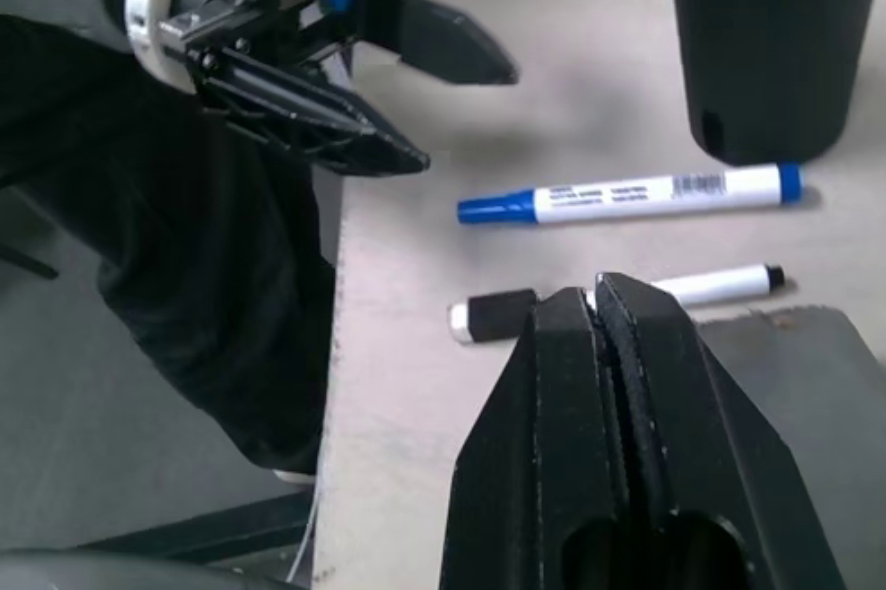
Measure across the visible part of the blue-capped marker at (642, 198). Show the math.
True size: about 13.1 cm
Endpoints: (458, 217), (800, 182)
Size in pixels = sqrt((800 - 458)^2 + (217 - 182)^2) = 344 px
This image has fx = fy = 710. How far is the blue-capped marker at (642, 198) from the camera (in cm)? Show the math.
Distance = focal length * true size / size in pixels = 710 * 13.1 / 344 = 27.0 cm
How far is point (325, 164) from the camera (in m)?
0.227
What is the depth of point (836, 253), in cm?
23.7
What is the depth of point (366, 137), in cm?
21.2
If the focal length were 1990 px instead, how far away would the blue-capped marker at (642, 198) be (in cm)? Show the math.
Distance = focal length * true size / size in pixels = 1990 * 13.1 / 344 = 75.8 cm
